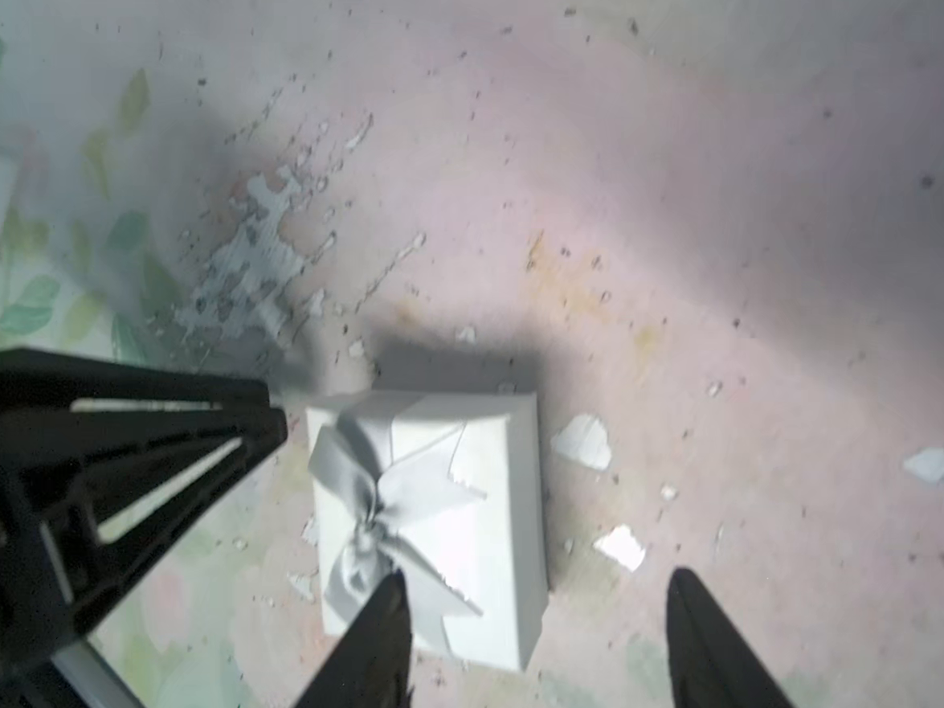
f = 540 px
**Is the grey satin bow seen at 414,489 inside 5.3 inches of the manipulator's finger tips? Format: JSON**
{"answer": true}

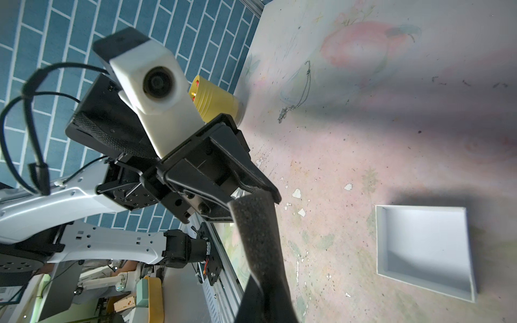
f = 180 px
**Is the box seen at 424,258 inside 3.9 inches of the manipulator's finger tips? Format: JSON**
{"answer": false}

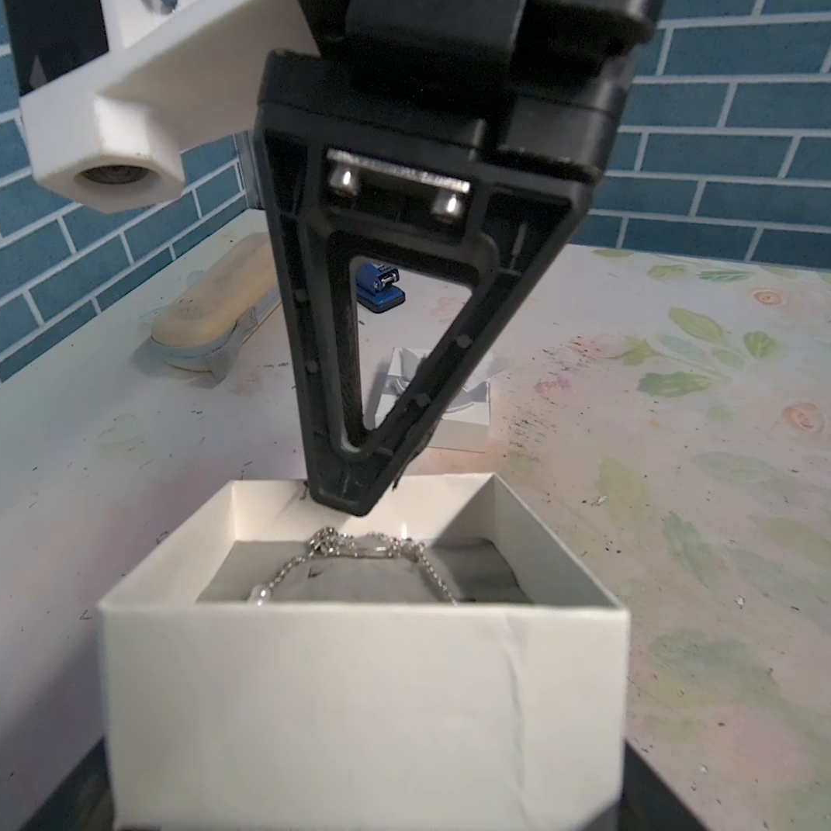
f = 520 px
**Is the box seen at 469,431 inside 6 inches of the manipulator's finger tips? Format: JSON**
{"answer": false}

